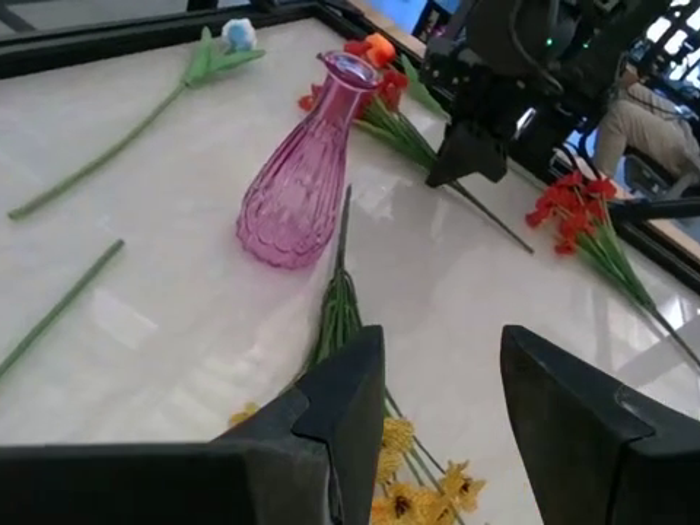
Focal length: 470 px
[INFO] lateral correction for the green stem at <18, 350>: left
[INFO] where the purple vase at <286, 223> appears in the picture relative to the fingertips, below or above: above
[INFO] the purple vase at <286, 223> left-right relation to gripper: left
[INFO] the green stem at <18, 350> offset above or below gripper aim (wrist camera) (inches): down 2.3
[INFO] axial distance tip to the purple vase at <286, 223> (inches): 8.1
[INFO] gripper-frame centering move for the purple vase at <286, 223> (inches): left 3.4, then down 0.9
